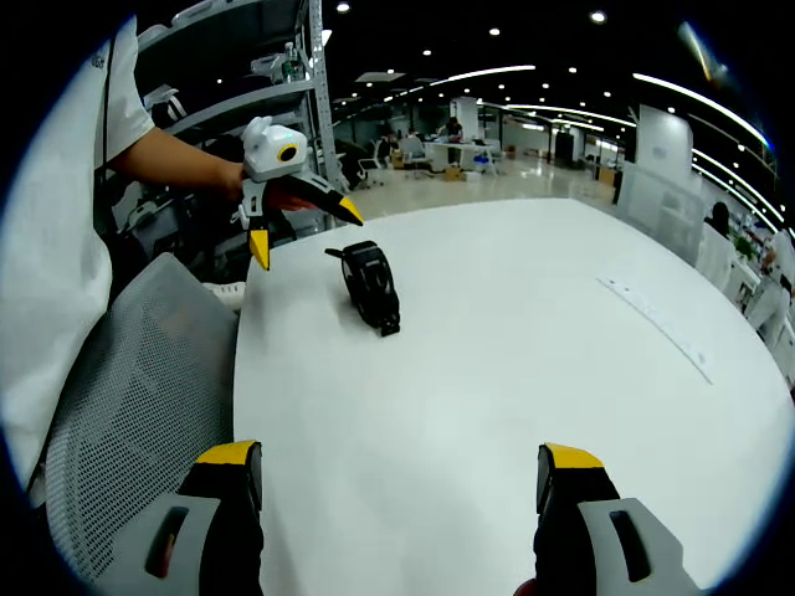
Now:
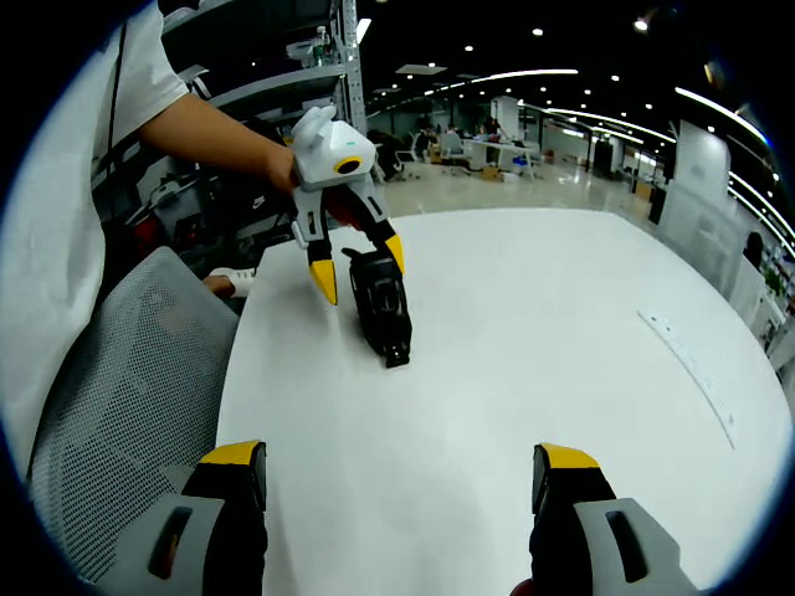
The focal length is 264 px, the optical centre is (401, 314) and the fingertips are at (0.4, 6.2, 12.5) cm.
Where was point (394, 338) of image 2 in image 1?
[385, 311]
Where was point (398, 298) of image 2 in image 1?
[386, 276]
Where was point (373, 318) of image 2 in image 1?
[366, 295]
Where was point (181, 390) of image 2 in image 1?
[189, 387]
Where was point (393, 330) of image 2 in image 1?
[383, 305]
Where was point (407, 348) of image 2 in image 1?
[397, 318]
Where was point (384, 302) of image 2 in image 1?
[375, 279]
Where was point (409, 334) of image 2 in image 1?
[397, 308]
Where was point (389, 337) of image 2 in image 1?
[380, 311]
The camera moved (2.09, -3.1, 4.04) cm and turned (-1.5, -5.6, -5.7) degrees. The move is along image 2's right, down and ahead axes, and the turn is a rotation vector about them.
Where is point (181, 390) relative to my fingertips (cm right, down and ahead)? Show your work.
Same point in image 1: (189, 387)
Lens distortion: too large to triangulate
Depth: about 20.3 cm
Right of the camera: about -23.7 cm
Down from the camera: about 8.2 cm
From the fingertips = (right, down, depth) - fingertips = (-23.7, 8.2, 20.3) - (0.4, 6.2, 12.5) = (-24.1, 2.0, 7.8) cm
Would the fingertips close on that exact spot? no
